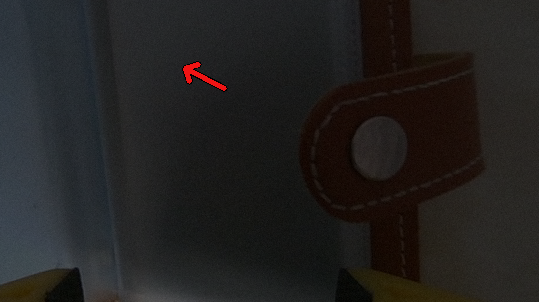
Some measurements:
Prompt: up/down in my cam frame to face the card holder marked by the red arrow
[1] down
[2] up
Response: 2

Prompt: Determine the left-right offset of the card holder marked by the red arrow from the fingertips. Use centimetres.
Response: 0.5 centimeters to the left

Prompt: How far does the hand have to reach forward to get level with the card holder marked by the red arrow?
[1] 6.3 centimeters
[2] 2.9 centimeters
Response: 2

